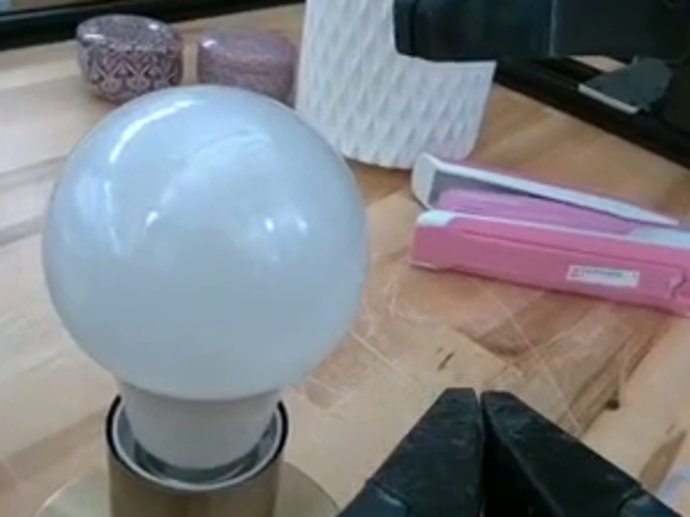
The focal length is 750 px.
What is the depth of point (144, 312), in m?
0.119
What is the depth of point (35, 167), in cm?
38.3
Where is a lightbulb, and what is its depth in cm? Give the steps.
Position in the image: (204, 231)
Edges: (68, 160), (319, 360)
Size in the image = √((319 − 68)² + (360 − 160)²) = 321 px
Actual size ≈ 5.4 cm
Depth = focal length × actual size ÷ size in the image = 750 × 5.4 ÷ 321 = 12.6 cm
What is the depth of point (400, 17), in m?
0.141
